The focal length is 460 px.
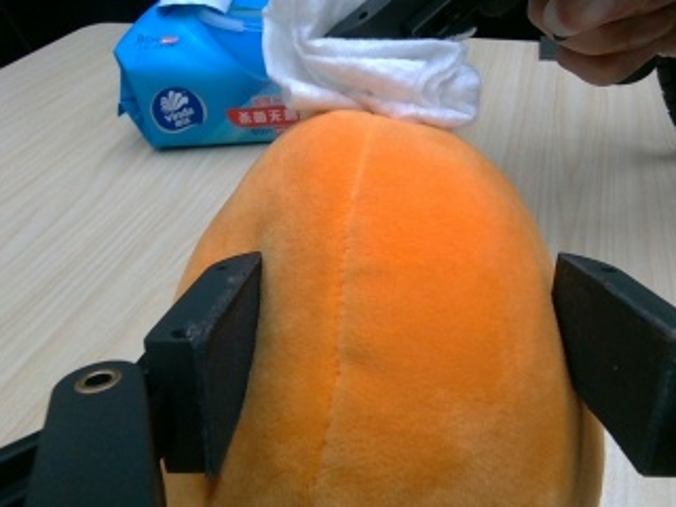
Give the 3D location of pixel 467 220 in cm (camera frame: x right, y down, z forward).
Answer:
(2.3, -0.6, 8.1)

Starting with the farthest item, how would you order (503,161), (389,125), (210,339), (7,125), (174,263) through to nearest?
(7,125), (503,161), (174,263), (389,125), (210,339)

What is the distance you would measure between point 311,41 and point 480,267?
2.92 inches

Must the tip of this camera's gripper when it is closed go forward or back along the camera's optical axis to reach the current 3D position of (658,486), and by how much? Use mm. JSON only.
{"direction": "forward", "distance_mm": 29}

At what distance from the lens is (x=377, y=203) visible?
3.19 inches

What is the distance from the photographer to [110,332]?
0.22 meters

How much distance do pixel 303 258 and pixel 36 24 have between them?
155.0 cm

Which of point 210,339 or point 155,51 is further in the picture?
point 155,51

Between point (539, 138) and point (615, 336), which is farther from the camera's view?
point (539, 138)

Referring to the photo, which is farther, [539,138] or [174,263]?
[539,138]

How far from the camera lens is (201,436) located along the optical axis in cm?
6.7

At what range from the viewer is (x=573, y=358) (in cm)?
8.0

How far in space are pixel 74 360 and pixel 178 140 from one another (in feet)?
0.53

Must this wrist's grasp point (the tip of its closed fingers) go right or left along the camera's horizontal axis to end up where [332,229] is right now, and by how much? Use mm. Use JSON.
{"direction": "left", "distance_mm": 18}

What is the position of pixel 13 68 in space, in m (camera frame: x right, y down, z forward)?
(-0.320, -0.183, 0.473)

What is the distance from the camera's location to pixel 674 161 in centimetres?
25.6

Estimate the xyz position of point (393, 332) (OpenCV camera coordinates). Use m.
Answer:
(0.009, 0.012, 0.070)

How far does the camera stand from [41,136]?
14.26 inches

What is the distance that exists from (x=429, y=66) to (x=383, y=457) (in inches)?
3.75

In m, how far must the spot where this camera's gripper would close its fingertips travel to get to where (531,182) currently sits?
0.18

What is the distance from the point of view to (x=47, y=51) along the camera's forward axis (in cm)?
49.7

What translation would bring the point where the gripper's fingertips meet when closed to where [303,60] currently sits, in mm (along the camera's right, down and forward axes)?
(-26, -57, 6)

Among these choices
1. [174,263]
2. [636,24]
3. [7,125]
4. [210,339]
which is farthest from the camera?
[7,125]

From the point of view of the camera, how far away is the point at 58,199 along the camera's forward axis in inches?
11.79

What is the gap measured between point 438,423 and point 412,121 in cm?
8.1

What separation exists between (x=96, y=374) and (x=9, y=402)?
17.0cm

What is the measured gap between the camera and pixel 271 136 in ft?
1.01
